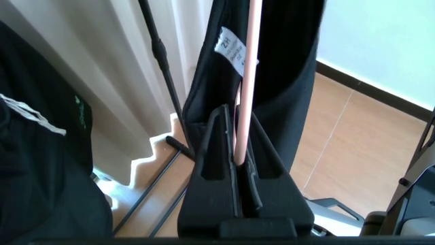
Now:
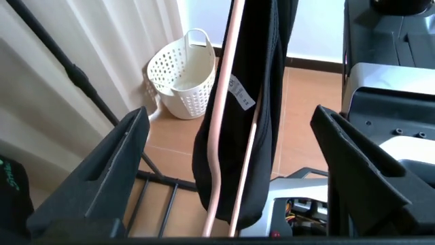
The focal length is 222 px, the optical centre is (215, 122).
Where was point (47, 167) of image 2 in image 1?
[107, 114]
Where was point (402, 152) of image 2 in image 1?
out of view
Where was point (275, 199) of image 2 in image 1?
hidden
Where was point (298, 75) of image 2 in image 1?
[360, 100]
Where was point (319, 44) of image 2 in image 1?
[398, 77]
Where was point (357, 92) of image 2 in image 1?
[431, 168]
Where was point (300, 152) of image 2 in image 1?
[332, 179]
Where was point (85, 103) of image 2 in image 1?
[152, 67]
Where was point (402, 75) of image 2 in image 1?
out of view
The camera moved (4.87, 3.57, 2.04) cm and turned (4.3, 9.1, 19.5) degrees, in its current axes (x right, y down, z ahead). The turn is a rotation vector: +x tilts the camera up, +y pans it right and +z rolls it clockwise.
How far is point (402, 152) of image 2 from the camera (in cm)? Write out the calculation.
In image 1: out of view, so can't triangulate
Estimated depth ~ 27.6 cm
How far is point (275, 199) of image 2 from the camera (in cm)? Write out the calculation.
In image 1: hidden, so can't triangulate
Estimated depth ~ 90.9 cm
